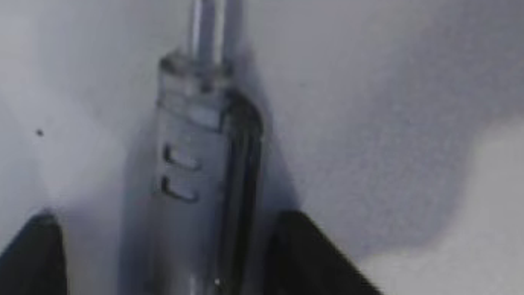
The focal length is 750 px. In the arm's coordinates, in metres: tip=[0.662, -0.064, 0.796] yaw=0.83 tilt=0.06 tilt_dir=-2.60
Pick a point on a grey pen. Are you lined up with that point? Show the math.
Grey pen: at (207, 126)
Going straight down, the gripper lands at: (161, 235)
Offset right in the picture ~ 0.007 m
Offset up in the picture ~ 0.024 m
Picture right, in the arm's axes = (cos(yaw), sin(yaw)) = (cos(0.83), sin(0.83)) = (0.675, 0.738)
Picture up, in the arm's axes = (-sin(yaw), cos(yaw)) = (-0.738, 0.675)
Move = offset right * picture right + offset up * picture up = 0.007 * (0.675, 0.738) + 0.024 * (-0.738, 0.675) = (-0.013, 0.021) m
Target = tip + move = (0.662, -0.064) + (-0.013, 0.021) = (0.649, -0.043) m
Distance to move = sqrt((-0.013)**2 + 0.021**2) = 0.025 m
Lined up (within 0.02 m)? 0.025 >= 0.02, so no
